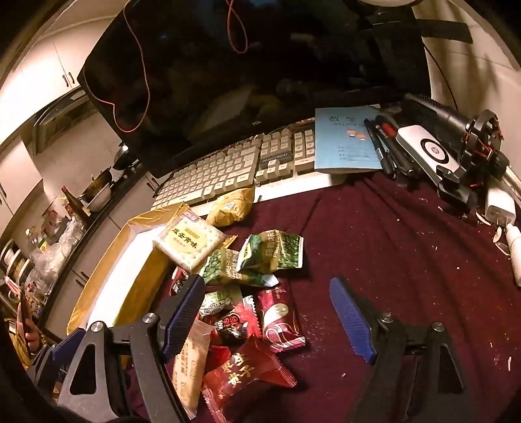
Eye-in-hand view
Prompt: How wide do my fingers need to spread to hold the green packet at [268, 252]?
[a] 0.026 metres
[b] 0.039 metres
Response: b

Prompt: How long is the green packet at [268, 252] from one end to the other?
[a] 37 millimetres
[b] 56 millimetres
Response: b

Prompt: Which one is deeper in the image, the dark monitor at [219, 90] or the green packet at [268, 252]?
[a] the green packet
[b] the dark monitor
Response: b

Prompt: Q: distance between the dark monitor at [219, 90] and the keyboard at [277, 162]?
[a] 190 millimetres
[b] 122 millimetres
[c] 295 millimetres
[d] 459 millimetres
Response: a

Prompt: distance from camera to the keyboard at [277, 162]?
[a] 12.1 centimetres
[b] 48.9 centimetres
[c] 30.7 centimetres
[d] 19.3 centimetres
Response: c

